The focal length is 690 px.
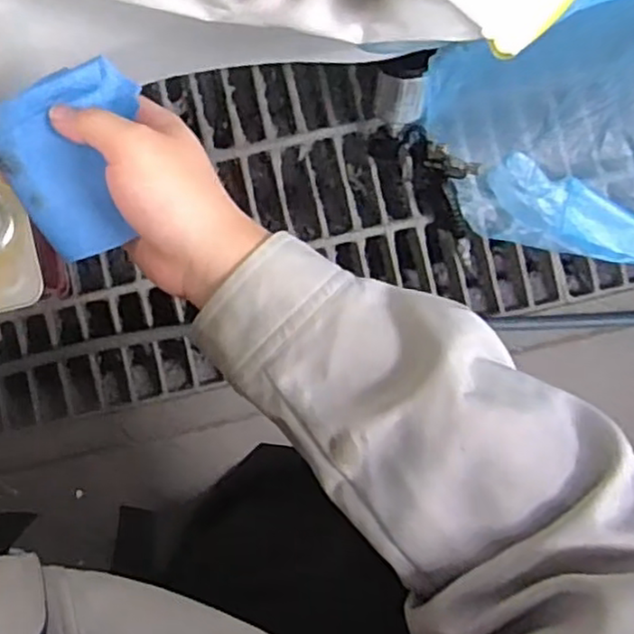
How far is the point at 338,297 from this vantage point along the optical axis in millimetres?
358

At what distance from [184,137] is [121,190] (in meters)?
0.047

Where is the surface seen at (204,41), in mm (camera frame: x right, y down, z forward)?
(-99, -237, 574)

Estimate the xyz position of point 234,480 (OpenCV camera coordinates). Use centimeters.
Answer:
(-6.3, 11.3, 49.2)

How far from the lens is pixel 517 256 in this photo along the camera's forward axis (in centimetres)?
87.7

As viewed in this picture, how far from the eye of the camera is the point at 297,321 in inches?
13.91

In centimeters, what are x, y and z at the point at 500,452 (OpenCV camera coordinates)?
(7.4, 5.7, 33.0)

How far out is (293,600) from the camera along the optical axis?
466mm

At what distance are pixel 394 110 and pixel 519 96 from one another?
0.165 meters

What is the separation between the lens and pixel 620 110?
0.867 m

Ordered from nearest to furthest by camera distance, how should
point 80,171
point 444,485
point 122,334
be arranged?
point 444,485 → point 80,171 → point 122,334

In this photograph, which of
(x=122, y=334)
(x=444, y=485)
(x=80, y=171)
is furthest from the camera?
(x=122, y=334)

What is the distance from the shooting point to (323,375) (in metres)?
0.352

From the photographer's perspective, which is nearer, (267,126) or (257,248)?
(257,248)

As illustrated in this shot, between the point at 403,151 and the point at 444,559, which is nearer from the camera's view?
the point at 444,559

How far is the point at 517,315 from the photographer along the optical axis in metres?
0.886

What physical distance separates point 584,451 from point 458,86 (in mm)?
513

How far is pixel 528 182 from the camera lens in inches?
33.77

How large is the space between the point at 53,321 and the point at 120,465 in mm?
178

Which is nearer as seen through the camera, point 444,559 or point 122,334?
point 444,559

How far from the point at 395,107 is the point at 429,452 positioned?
1.603 feet

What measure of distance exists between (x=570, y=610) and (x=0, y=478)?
2.001 ft

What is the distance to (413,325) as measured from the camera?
36.1 cm
